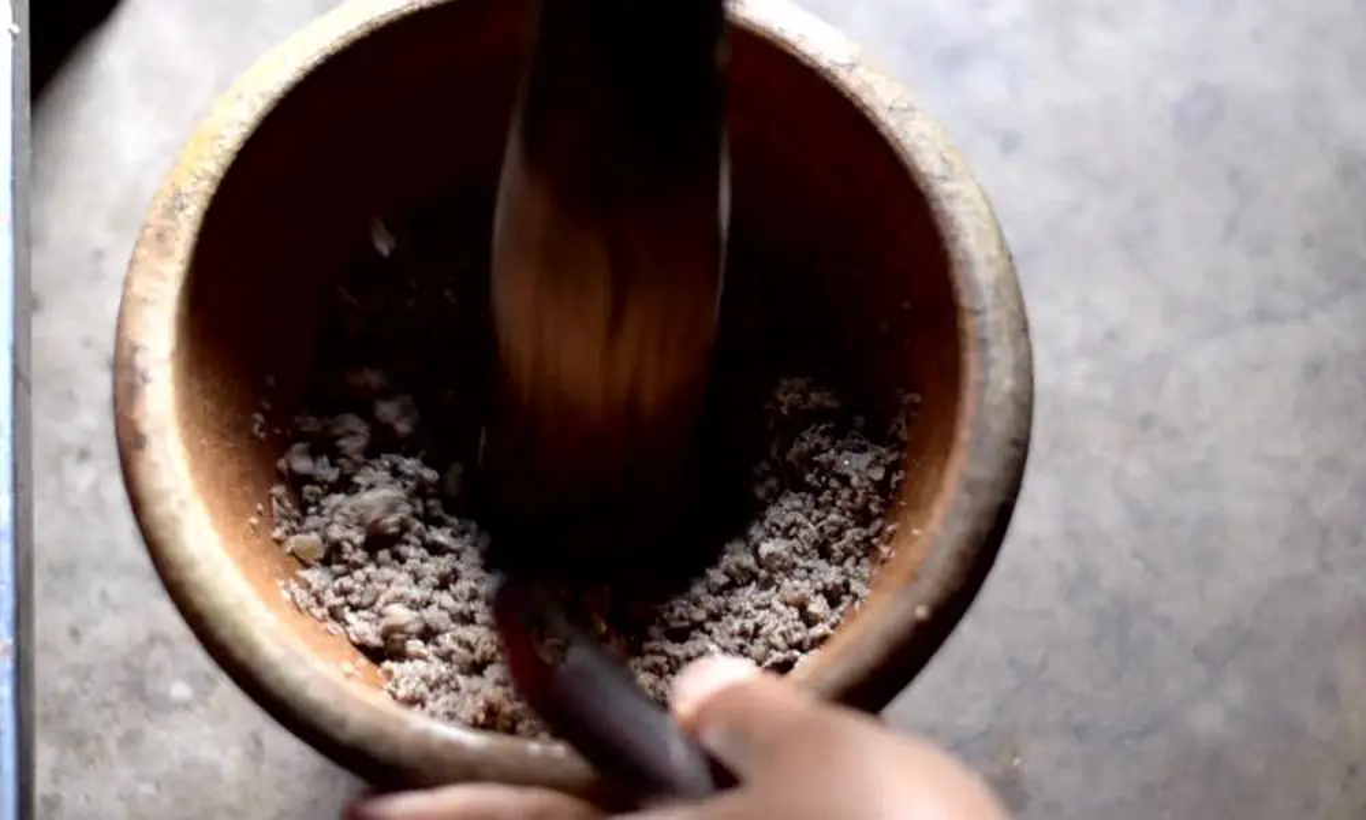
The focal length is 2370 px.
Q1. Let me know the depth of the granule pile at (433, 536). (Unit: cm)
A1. approx. 46.2 centimetres

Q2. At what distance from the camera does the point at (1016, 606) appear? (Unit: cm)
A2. approx. 61.0 centimetres

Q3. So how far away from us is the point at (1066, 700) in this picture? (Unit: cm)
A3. approx. 60.3 centimetres

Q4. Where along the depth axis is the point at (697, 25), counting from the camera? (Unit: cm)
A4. approx. 36.3 centimetres

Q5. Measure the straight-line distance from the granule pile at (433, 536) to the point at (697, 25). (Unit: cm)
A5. approx. 13.9 centimetres

